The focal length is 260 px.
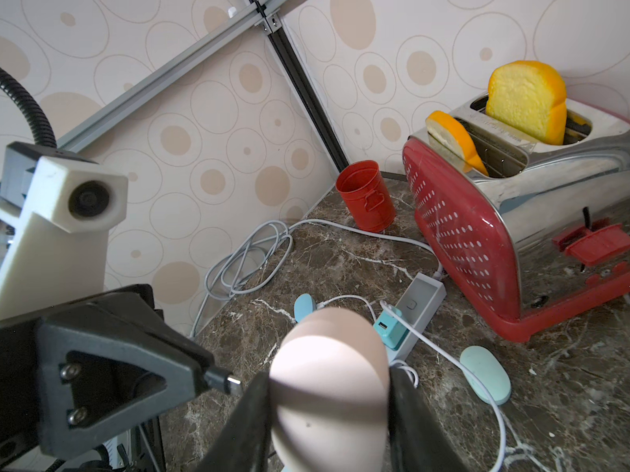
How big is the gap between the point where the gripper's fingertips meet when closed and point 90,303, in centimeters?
13.8

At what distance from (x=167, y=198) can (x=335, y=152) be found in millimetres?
465

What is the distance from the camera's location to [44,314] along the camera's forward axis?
13.8cm

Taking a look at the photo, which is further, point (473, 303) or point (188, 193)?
point (188, 193)

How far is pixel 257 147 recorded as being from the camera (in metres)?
0.697

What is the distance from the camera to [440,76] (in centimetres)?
45.3

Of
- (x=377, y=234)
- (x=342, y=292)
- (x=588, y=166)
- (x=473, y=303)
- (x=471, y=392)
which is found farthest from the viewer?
(x=377, y=234)

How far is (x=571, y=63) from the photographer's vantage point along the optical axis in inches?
12.57

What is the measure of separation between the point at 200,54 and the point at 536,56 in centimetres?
58.9

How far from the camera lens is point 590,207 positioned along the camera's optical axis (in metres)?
0.217

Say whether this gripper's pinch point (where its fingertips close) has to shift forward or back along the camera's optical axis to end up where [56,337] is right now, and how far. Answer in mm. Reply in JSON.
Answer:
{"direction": "forward", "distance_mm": 36}

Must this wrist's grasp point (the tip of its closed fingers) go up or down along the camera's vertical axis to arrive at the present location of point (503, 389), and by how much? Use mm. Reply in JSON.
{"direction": "down", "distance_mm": 107}

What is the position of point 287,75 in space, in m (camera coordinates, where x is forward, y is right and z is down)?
(0.680, -0.068, -0.385)

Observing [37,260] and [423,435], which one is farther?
[37,260]

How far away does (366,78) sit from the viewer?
564 mm

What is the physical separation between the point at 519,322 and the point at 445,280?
0.422 feet

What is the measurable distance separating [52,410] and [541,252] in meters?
0.361

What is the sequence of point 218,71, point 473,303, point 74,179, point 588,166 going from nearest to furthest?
point 74,179
point 588,166
point 473,303
point 218,71

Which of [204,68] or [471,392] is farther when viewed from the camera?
[204,68]

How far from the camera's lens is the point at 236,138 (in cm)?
66.3

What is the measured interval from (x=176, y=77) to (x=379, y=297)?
0.561 metres

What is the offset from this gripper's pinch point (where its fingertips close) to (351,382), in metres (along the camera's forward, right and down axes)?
(-0.015, 0.005, -0.009)

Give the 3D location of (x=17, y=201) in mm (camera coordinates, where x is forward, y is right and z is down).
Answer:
(142, -150, -16)

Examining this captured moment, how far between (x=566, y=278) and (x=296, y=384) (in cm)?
31.9

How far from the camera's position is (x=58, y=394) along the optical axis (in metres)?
0.134

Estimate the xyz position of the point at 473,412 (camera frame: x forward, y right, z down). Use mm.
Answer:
(299, 186, 192)

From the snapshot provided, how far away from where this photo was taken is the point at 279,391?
0.086 m
